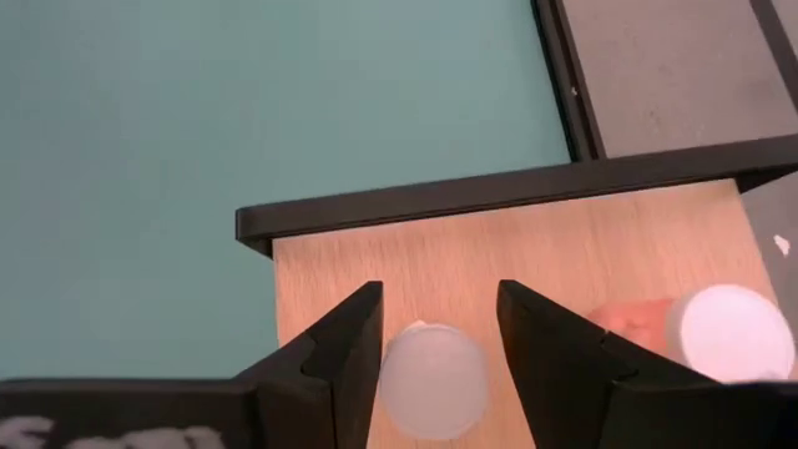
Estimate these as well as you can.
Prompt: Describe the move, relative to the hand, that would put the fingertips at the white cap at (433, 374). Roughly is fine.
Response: 0.00 m to the left / 0.00 m down / 0.03 m back.

